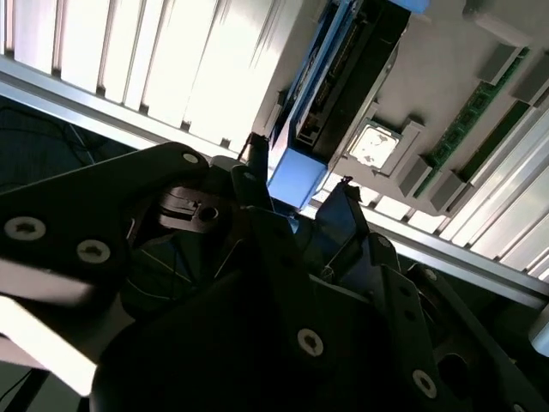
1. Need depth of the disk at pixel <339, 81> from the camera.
~5.5 inches
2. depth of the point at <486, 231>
~13.9 inches
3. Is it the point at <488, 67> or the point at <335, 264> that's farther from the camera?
the point at <488, 67>
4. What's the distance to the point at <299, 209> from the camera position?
~6.5 inches
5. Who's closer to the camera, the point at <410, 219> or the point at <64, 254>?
the point at <64, 254>
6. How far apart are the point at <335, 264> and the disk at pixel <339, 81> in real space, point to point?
~2.9 inches
